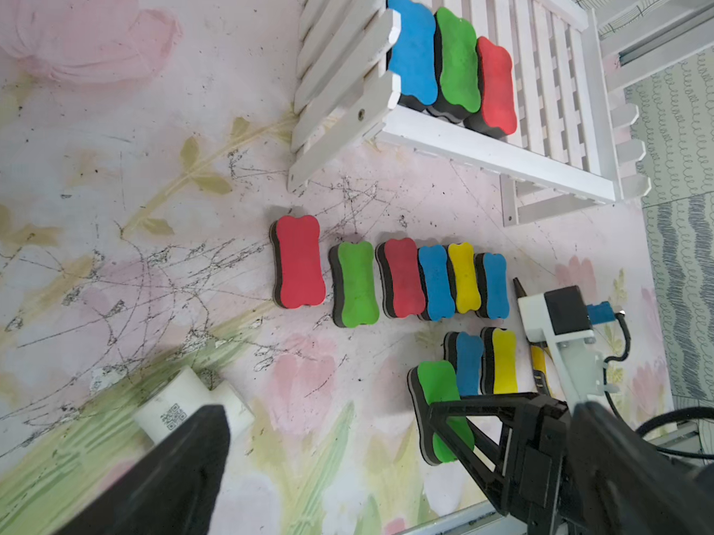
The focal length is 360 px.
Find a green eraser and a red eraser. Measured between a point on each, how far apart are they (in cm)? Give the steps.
Green eraser: at (357, 309), depth ≈ 31.9 cm
Red eraser: at (300, 289), depth ≈ 29.4 cm
Offset across the image ≈ 4.9 cm
Depth offset = 31.9 - 29.4 = 2.5 cm
Distance = sqrt(offset across the image^2 + depth offset^2) = sqrt(4.9^2 + 2.5^2) = 5.5 cm
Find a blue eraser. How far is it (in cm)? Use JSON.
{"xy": [432, 258], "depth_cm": 37.8}
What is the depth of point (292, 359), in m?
0.300
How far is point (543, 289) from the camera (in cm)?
49.9
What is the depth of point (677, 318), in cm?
71.4
